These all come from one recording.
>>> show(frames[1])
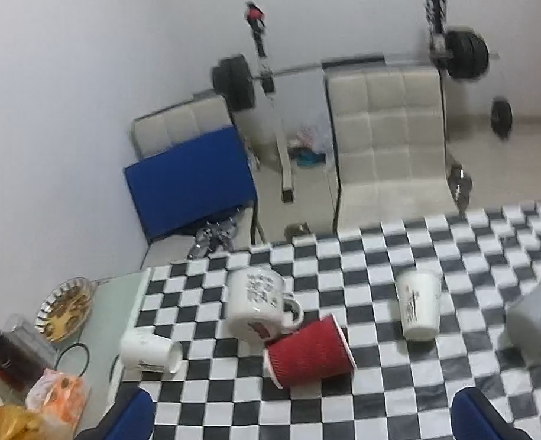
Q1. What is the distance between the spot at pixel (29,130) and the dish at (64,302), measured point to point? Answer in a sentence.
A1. distance from the spot at pixel (29,130) to the dish at (64,302) is roughly 0.464 meters

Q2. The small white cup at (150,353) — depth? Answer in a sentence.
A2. The depth at the small white cup at (150,353) is 0.532 meters.

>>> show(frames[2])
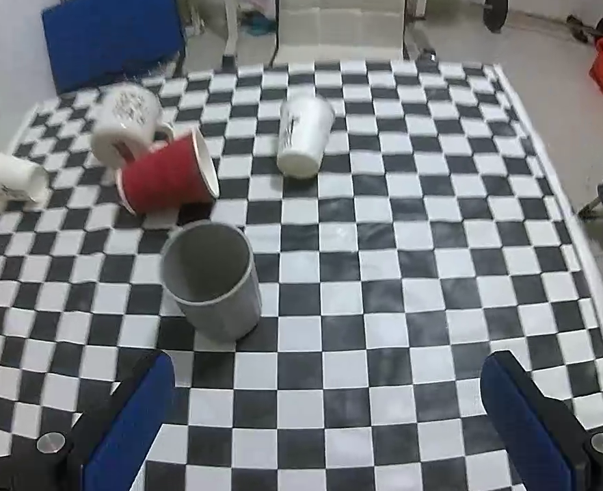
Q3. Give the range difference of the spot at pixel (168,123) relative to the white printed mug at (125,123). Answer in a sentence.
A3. Along the optical axis, the spot at pixel (168,123) is offset behind the white printed mug at (125,123) by 0.077 meters.

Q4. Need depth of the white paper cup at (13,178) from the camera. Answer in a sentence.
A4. The white paper cup at (13,178) is at a depth of 0.507 meters.

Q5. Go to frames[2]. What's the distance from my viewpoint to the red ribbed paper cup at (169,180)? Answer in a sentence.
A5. The distance between the lens and the red ribbed paper cup at (169,180) is 0.471 meters.

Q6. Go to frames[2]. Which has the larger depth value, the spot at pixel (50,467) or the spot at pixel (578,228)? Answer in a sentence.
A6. Comparing the spot at pixel (50,467) with the spot at pixel (578,228), the object at greater depth is the spot at pixel (578,228).

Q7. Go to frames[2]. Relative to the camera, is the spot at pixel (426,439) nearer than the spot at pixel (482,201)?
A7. Yes

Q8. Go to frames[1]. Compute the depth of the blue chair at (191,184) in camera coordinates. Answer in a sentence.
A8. The depth of the blue chair at (191,184) is 1.337 meters.

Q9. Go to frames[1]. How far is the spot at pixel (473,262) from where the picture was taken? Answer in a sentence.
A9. Looking through the camera, the spot at pixel (473,262) is about 0.577 meters away.

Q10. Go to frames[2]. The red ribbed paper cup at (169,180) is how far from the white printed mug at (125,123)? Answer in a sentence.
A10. Going straight from the white printed mug at (125,123) to the red ribbed paper cup at (169,180) covers 0.121 meters.

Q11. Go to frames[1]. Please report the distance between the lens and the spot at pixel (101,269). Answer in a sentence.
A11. The spot at pixel (101,269) lies at roughly 1.062 meters from the camera.

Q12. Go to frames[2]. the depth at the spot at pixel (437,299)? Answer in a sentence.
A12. The range from the camera to the spot at pixel (437,299) is 0.443 meters.

